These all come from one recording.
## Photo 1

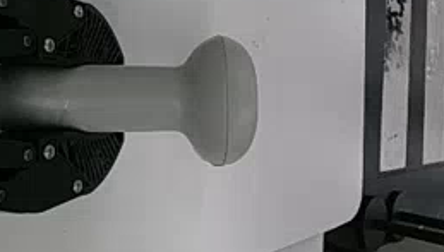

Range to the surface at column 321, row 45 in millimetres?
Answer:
about 437 mm
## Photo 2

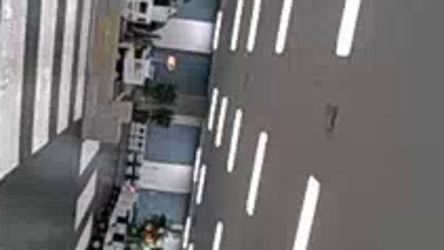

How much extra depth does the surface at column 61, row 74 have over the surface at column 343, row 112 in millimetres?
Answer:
about 755 mm
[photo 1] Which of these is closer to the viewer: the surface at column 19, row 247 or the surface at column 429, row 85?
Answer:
the surface at column 19, row 247
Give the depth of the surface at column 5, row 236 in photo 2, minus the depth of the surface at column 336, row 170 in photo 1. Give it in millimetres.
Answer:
2976 mm
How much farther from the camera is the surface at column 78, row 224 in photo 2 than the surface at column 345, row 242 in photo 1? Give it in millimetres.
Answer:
5043 mm
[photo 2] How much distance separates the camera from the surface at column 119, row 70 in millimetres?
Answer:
about 8984 mm
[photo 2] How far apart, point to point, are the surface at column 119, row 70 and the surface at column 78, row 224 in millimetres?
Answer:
about 3317 mm
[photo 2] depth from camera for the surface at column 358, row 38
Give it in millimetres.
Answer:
about 4076 mm
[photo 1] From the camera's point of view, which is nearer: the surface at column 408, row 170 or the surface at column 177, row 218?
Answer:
the surface at column 177, row 218
